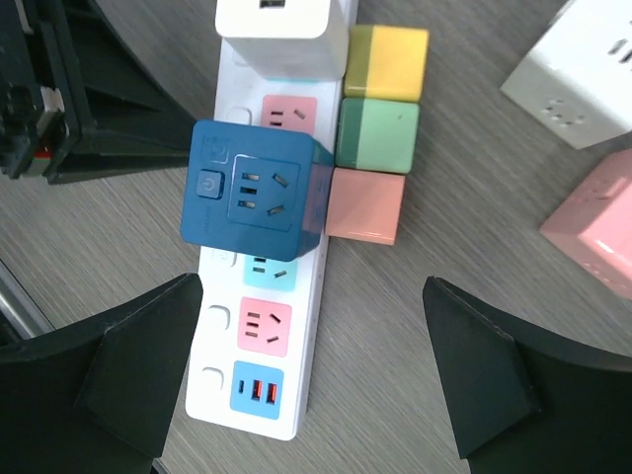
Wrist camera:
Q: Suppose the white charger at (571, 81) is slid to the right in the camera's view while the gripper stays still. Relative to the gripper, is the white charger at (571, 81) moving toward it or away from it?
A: away from it
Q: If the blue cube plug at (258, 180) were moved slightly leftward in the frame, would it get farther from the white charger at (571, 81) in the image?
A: yes
